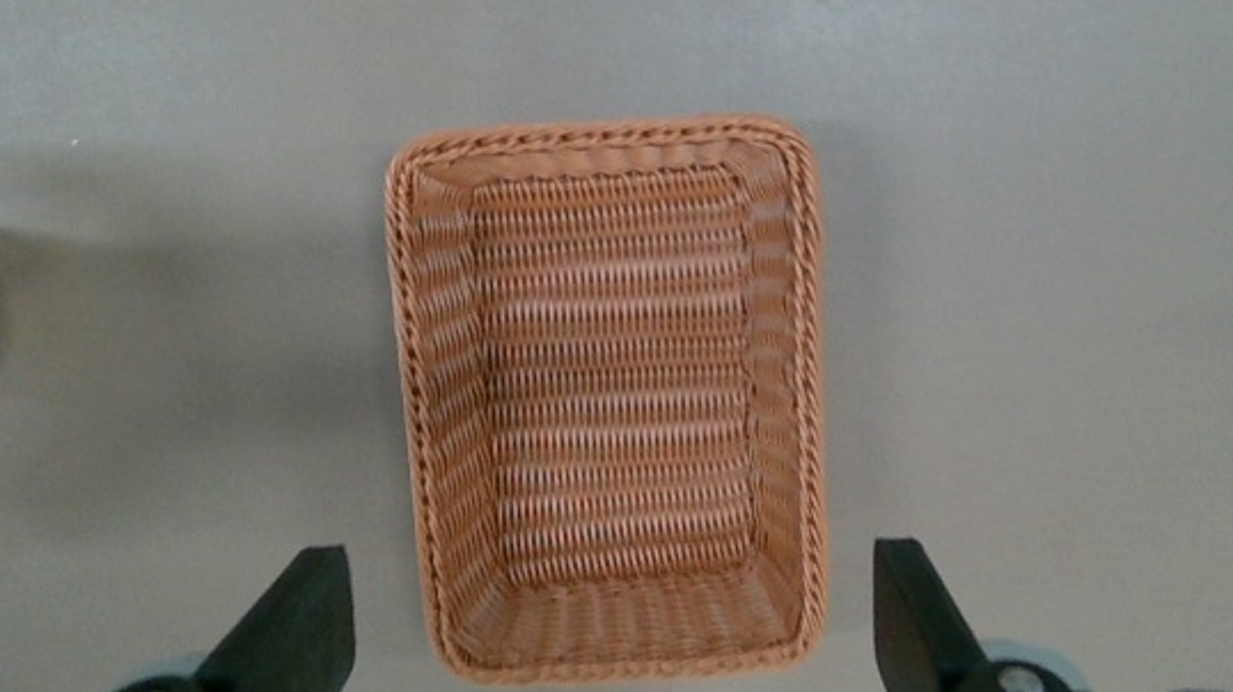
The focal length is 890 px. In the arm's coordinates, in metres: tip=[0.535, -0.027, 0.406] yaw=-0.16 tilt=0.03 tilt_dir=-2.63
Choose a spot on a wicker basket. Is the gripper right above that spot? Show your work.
Wicker basket: pixel (608, 282)
Spot straight below the gripper: (663, 246)
Offset right in the picture ~ -0.035 m
Offset up in the picture ~ -0.024 m
Picture right, in the arm's axes = (cos(yaw), sin(yaw)) = (cos(-0.16), sin(-0.16)) = (0.987, -0.159)
Picture up, in the arm's axes = (-sin(yaw), cos(yaw)) = (0.159, 0.987)
Move = offset right * picture right + offset up * picture up = -0.035 * (0.987, -0.159) + (-0.024) * (0.159, 0.987) = (-0.038, -0.018) m
Goal = tip + move = (0.535, -0.027) + (-0.038, -0.018) = (0.497, -0.045) m
Distance to move = sqrt((-0.038)**2 + (-0.018)**2) = 0.042 m
Lined up (within 0.02 m)? 0.042 >= 0.02, so no
